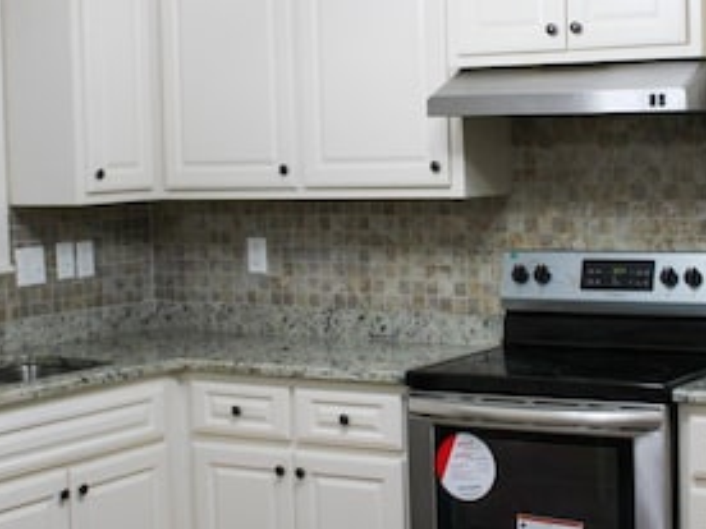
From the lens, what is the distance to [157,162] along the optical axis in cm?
477

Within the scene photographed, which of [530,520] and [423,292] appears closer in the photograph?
[530,520]

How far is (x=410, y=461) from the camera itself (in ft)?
13.3

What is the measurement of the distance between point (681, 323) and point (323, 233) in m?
1.23

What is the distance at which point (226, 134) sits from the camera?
4.64 meters

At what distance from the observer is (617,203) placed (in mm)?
4278

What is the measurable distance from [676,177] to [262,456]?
1.36 metres

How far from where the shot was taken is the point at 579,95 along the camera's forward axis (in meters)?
3.83

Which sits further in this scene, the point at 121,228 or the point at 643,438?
the point at 121,228

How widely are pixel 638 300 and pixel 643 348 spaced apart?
0.13m

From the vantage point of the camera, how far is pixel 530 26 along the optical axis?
401 centimetres

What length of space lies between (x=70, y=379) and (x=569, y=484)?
1324 mm

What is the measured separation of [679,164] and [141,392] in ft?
5.24

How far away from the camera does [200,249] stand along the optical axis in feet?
16.9

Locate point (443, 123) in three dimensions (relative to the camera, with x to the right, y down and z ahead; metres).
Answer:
(0.25, -0.38, 4.23)

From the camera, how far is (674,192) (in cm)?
419

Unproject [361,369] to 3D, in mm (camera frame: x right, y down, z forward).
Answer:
(25, 277, 4145)

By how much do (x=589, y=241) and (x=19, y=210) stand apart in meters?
1.72

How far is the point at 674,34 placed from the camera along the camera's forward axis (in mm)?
3813

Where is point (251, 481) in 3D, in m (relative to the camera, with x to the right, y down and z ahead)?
(-0.28, 0.60, 4.35)
